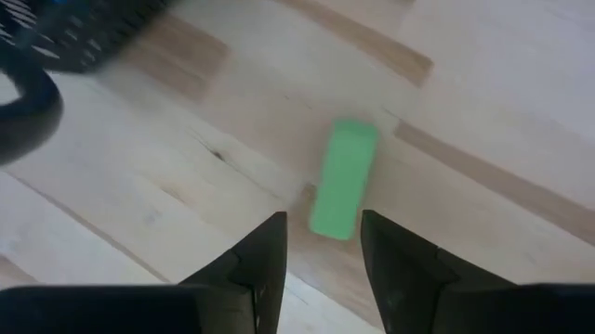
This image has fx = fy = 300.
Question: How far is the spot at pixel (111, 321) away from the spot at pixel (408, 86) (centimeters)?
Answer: 16.0

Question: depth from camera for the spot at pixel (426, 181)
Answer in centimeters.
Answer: 15.6

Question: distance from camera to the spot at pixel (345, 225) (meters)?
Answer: 0.150

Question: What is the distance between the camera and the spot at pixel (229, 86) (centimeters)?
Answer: 17.0

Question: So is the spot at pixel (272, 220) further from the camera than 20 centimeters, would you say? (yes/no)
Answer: No

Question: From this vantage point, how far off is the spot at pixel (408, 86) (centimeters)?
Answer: 15.9

